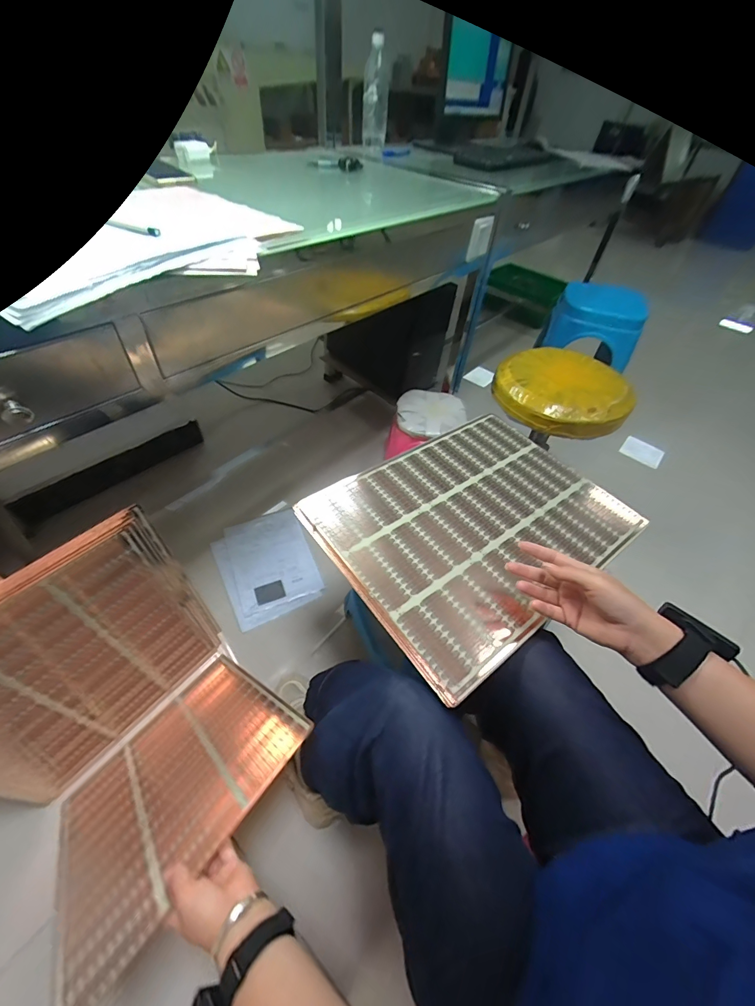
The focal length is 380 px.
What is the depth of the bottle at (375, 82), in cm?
107.4
